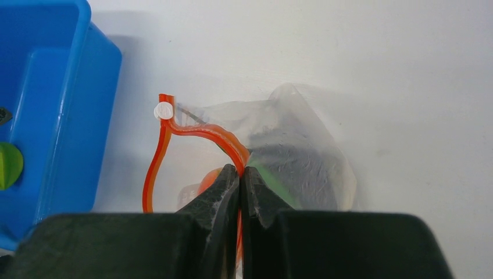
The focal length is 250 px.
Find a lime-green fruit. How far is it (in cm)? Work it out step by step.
Location: (15, 162)
Edges: (11, 145), (11, 185)
Apparent span = 185 - 145 = 40 px
Actual span ≈ 8.1 cm
Depth = focal length × actual span / apparent span = 250 × 8.1 / 40 = 50.6 cm
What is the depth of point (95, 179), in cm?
46.4
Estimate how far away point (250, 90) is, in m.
0.43
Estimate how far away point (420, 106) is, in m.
0.37
